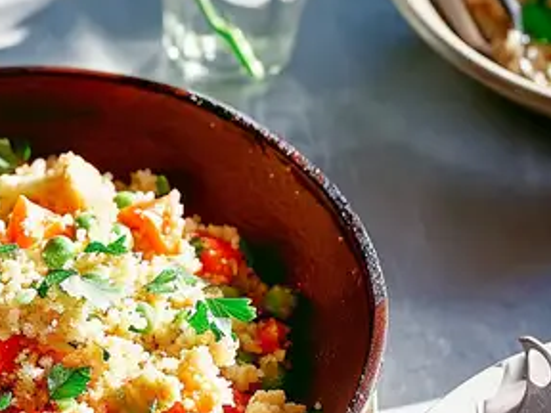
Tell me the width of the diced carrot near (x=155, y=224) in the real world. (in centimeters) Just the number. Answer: 1.6
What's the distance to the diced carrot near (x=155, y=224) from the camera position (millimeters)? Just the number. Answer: 492
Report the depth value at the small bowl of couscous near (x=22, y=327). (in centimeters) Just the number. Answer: 46.0
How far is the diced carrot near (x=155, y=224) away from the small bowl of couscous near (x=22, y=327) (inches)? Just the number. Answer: 2.1
